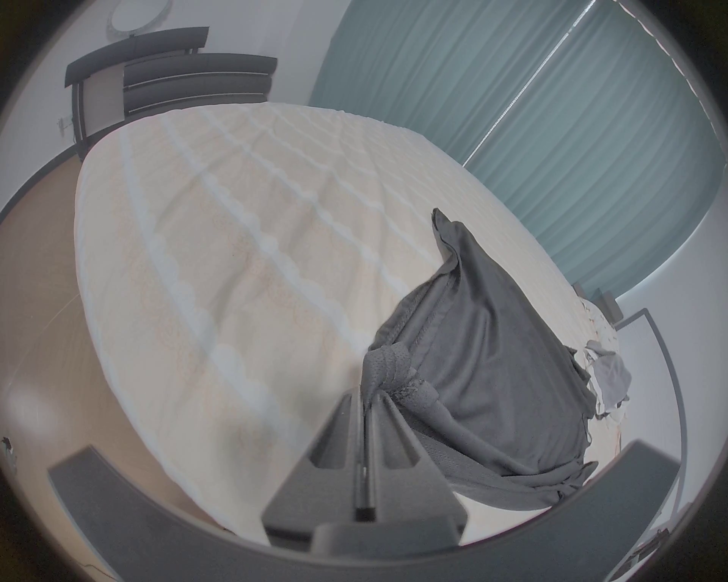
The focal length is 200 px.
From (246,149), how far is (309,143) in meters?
0.12

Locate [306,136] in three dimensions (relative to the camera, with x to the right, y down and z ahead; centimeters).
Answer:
(-10.2, -28.0, 29.4)

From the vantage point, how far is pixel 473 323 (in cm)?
20.6

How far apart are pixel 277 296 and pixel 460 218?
401 mm

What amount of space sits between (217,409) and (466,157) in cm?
173.3

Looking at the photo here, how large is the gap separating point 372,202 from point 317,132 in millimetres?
242

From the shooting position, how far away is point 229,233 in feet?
0.45

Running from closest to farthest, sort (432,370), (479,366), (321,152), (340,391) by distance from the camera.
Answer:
(340,391), (432,370), (479,366), (321,152)

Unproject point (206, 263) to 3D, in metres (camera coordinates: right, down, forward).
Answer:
(-0.113, -0.019, 0.118)

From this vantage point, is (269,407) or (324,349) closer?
(269,407)

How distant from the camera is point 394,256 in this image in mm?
211

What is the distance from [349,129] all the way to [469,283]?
19.07 inches

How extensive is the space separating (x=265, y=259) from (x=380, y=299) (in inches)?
3.95

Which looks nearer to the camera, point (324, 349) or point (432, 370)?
point (324, 349)

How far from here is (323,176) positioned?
0.24 metres

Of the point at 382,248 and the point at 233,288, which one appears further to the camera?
the point at 382,248

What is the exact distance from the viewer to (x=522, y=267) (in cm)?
43.3

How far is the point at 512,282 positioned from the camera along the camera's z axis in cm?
29.5

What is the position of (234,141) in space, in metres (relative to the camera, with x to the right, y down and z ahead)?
(-0.183, -0.213, 0.206)

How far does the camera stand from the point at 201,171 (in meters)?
0.15

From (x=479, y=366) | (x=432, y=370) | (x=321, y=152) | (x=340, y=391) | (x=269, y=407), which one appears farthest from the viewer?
(x=321, y=152)

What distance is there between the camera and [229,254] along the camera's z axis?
0.13m

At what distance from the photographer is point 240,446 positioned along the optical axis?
7.8 centimetres
